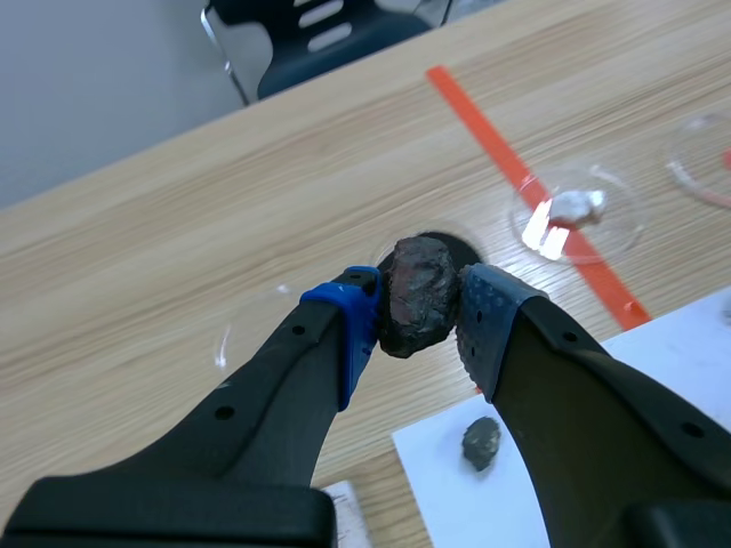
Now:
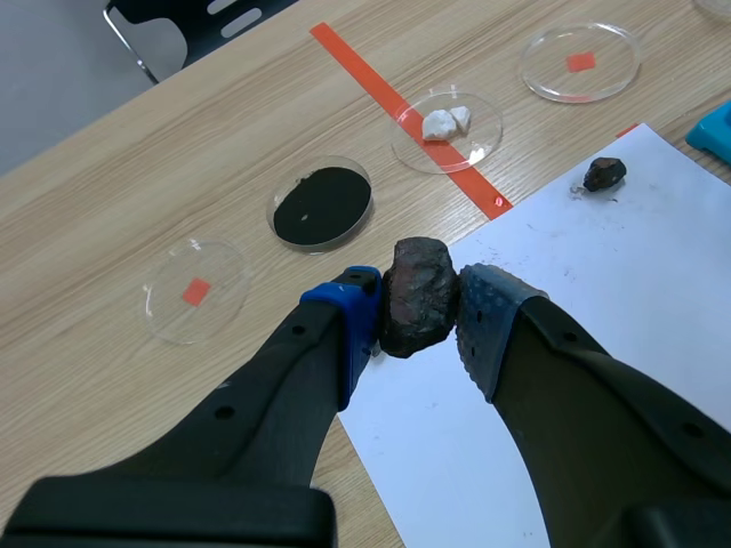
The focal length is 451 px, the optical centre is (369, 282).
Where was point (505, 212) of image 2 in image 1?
[642, 324]
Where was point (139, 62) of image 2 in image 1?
[227, 65]
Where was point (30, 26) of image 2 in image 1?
[130, 18]
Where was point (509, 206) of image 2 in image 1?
[648, 317]
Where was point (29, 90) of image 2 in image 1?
[116, 77]
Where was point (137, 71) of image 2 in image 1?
[222, 74]
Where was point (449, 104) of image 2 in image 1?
[580, 183]
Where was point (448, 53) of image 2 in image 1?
[581, 122]
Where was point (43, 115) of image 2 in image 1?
[125, 103]
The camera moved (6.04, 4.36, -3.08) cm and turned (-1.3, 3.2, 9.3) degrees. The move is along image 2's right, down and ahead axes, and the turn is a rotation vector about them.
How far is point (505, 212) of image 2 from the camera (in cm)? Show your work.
In image 1: (642, 324)
Lens distortion: small
Corrected for the turn = (642, 324) rotated by (1.3, -3.2, -9.3) degrees = (611, 271)
Disparity in x = 611 - 505 = 106 px
Pixels from centre = 611 - 369 = 242 px
Depth = (focal length × move right - pixels from centre × move ahead) / disparity = (451 × 6.04 - 242 × (-3.08)) / 106 = (2724.04 - (-745.36)) / 106 = 3469.4 / 106 = 32.7 cm
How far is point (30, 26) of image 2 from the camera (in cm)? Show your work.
In image 1: (130, 18)
Lens distortion: small
Corrected for the turn = (130, 18) rotated by (1.3, -3.2, -9.3) degrees = (50, 41)
Disparity in x = 50 - 30 = 20 px
Pixels from centre = 50 - 369 = -319 px
Depth = (focal length × move right - pixels from centre × move ahead) / disparity = (451 × 6.04 - (-319) × (-3.08)) / 20 = (2724.04 - 982.52) / 20 = 1741.52 / 20 = 87.1 cm
